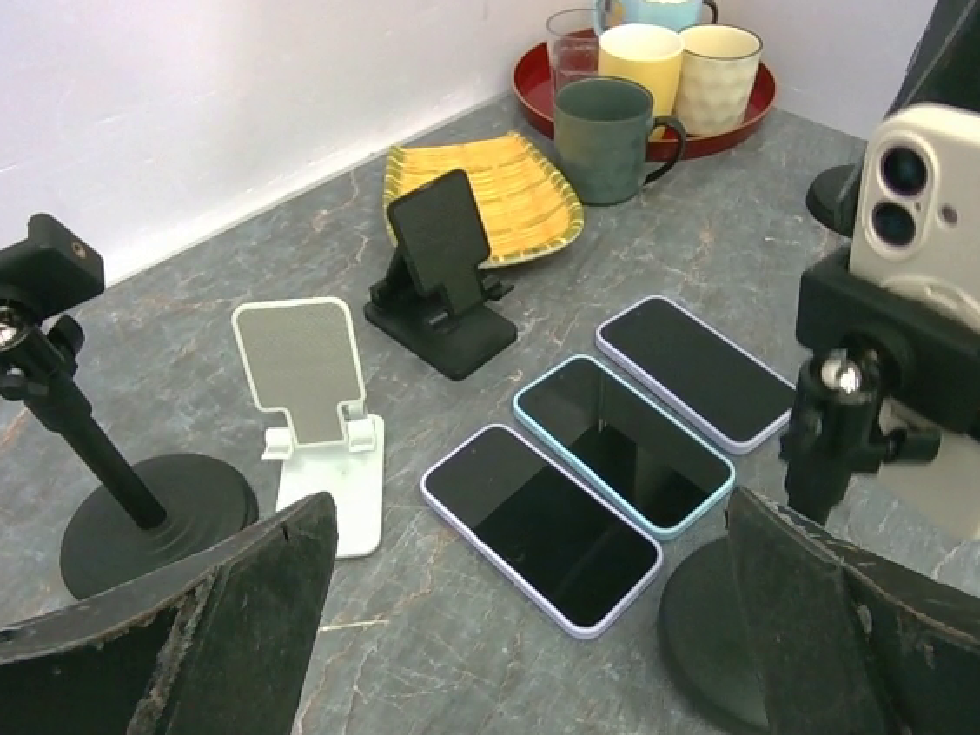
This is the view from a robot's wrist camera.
Q1. Hand placement for shoving the cream-cased phone at (970, 216) toward the gripper: right or left side of it, from the camera's view?
(A) left
(B) right
A1. B

Q2. Rotate the picture 90 degrees clockwise: which edge, top or bottom, is the black phone stand at (158, 511) now closer to?
(A) bottom
(B) top
A2. B

